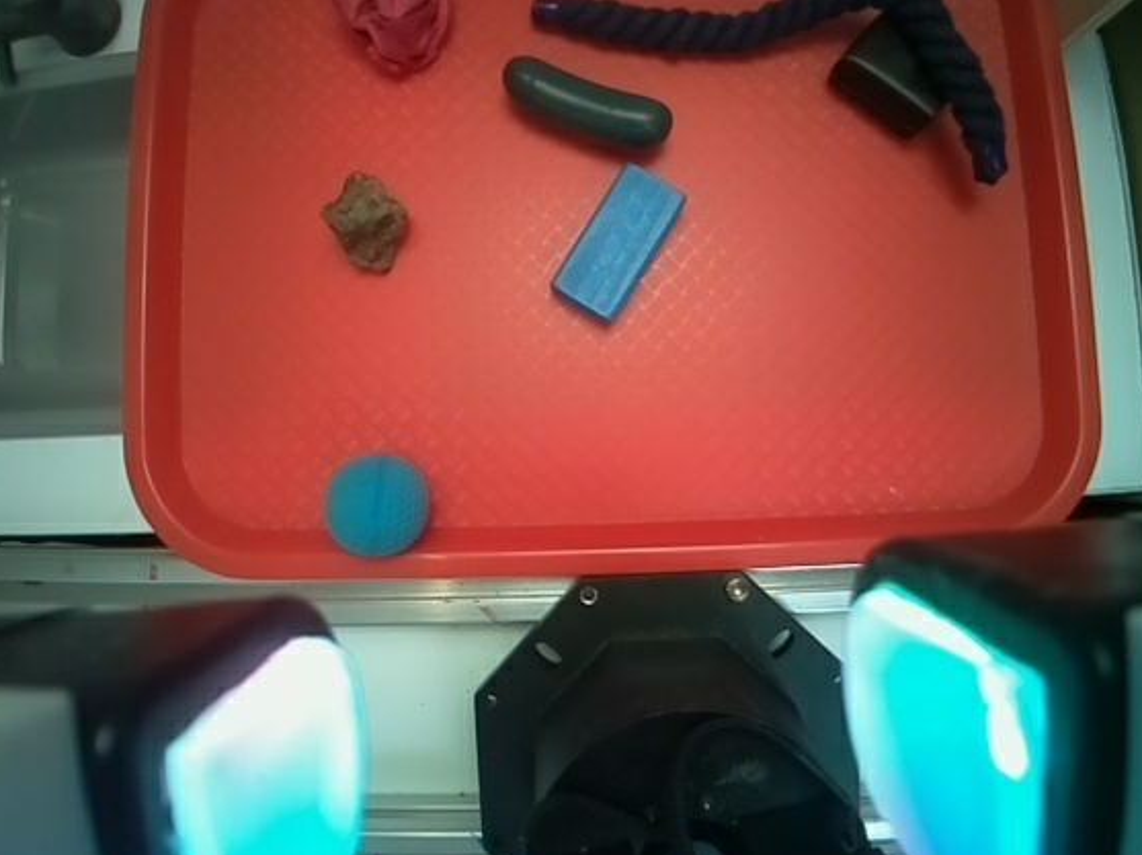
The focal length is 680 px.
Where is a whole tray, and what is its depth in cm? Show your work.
Location: (1054, 308)
Endpoints: (130, 239), (1083, 239)
Size in the image = 1083 - 130 = 953 px
Physical size ≈ 40.6 cm
Distance = focal length × physical size / size in the image = 680 × 40.6 / 953 = 29.0 cm
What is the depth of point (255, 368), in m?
0.285
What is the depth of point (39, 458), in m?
0.283
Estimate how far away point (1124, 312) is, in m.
0.301
